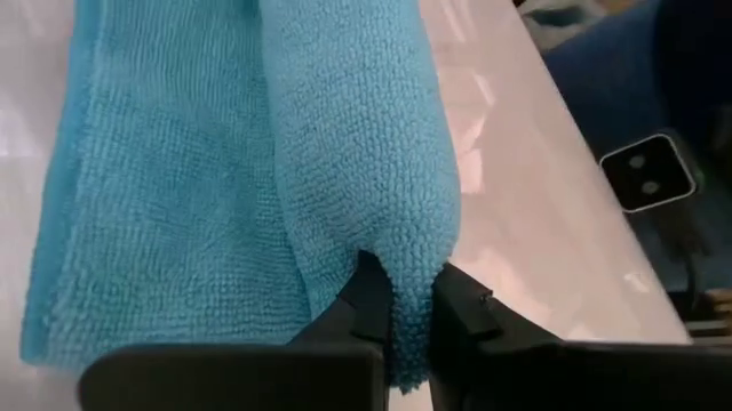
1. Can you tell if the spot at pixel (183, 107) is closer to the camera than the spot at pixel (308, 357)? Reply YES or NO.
NO
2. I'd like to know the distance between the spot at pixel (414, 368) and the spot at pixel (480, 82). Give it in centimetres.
Roughly 19.5 cm
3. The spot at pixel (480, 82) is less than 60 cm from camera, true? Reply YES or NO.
YES
